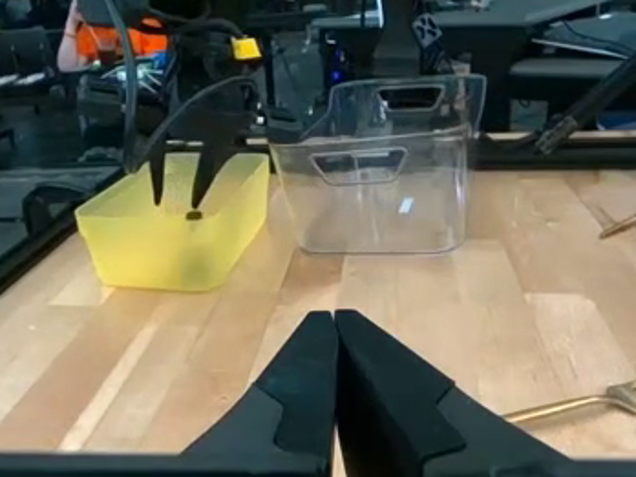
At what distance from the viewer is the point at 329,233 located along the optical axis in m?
0.52

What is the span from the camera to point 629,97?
0.92 m

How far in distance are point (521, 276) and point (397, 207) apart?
11.4 cm

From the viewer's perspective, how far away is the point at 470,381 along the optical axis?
1.216 feet

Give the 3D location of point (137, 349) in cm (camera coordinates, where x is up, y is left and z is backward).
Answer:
(-7.9, 12.8, -41.4)

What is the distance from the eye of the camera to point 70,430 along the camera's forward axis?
0.34 m

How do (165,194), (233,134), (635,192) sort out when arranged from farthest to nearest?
(635,192) > (165,194) > (233,134)

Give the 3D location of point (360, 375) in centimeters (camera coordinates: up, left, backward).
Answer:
(-1.8, -0.6, -8.0)

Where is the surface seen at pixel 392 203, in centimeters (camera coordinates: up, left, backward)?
(2.8, -5.9, -48.2)

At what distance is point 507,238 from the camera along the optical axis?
55.4cm

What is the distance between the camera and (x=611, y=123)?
90.6cm

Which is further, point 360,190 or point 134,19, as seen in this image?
point 360,190

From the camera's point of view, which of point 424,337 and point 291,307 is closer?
point 424,337

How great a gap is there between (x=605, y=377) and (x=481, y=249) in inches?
7.26

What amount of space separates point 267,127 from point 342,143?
65 mm

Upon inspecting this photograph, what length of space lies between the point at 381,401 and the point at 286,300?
15.69 inches

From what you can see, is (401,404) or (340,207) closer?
(401,404)

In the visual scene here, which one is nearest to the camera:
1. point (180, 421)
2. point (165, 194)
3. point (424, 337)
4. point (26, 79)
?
point (180, 421)

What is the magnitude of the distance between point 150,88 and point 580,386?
0.35 metres

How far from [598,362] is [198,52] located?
347 millimetres

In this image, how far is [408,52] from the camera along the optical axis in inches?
26.38

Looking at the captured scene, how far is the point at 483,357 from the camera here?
39.2 cm

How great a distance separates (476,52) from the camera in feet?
3.46
